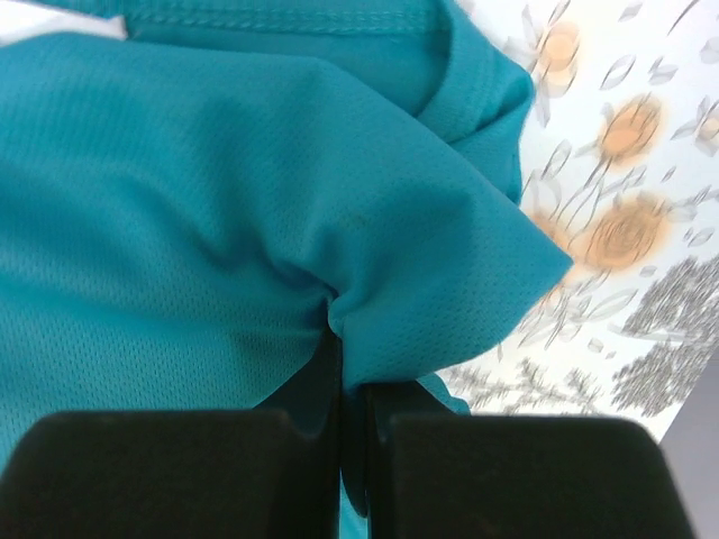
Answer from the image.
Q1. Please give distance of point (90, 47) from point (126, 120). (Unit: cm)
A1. 1.8 cm

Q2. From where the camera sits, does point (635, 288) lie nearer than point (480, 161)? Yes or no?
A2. No

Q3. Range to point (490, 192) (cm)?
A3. 10.2 cm

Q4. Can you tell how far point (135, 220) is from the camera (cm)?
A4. 11.8 cm

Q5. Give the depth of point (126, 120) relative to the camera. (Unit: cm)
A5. 11.0 cm

